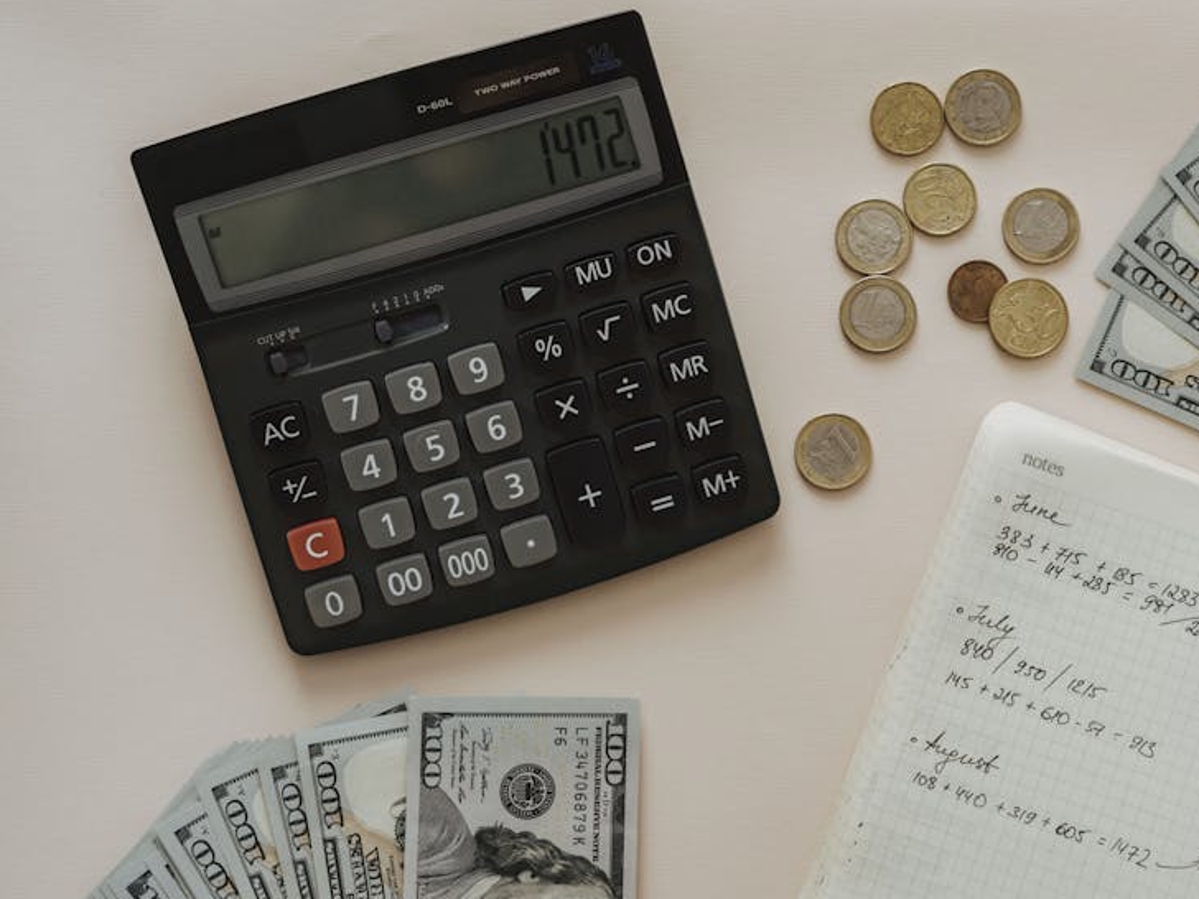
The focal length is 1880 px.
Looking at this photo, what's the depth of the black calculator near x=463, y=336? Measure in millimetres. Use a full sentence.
Looking through the camera, the black calculator near x=463, y=336 is about 545 millimetres away.
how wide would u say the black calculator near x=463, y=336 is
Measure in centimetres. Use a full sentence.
To fit around the black calculator near x=463, y=336, the fingers should spread 15.2 centimetres.
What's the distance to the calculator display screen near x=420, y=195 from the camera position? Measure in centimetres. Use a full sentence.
The depth of the calculator display screen near x=420, y=195 is 54.3 centimetres.
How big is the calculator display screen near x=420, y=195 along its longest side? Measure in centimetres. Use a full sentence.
In real life, the calculator display screen near x=420, y=195 is about 13.7 centimetres long.
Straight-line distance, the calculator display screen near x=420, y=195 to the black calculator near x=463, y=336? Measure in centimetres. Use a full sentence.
The segment joining the calculator display screen near x=420, y=195 and the black calculator near x=463, y=336 has a length of 4.3 centimetres.
